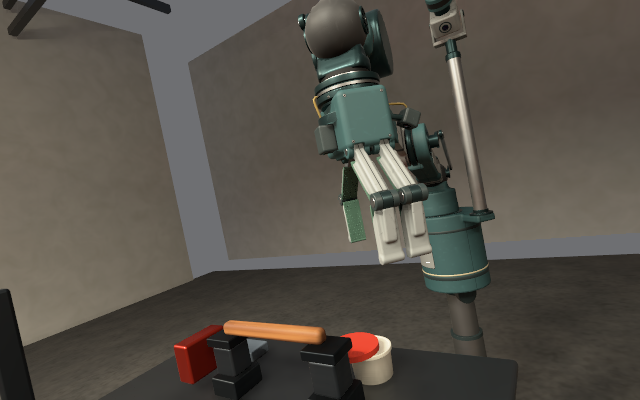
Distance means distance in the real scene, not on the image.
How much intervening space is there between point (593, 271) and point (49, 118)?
7.718m

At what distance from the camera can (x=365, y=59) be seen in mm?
440

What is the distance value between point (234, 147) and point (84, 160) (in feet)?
10.443

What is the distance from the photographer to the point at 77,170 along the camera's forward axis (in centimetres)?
569.7

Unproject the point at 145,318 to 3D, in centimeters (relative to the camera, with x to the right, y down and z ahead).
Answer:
(-257.6, 174.9, 502.2)

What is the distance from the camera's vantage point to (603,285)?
314.9 centimetres

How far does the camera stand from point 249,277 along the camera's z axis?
20.931 feet

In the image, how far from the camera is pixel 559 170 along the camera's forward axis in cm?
485.9

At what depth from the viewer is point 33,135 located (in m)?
5.268

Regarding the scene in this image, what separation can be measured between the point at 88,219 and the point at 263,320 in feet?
12.582

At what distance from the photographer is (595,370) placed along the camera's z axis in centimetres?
204.1

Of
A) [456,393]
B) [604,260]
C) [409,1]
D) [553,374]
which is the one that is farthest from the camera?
[409,1]

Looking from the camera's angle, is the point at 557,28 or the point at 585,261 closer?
the point at 585,261

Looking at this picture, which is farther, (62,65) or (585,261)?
(62,65)

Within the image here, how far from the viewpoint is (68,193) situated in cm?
554.3

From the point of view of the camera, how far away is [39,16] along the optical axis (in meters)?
5.561

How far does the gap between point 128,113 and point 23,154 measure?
189.6 cm

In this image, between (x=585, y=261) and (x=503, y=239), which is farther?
(x=503, y=239)

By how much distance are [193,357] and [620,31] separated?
19.537 ft

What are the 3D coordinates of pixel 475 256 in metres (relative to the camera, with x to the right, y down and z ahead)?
(0.673, 0.244, 1.471)

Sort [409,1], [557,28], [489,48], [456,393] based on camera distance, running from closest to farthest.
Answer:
[456,393] → [557,28] → [489,48] → [409,1]

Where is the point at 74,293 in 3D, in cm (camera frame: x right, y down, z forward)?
(-390.8, 148.8, 541.5)

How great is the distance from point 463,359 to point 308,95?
6.607m
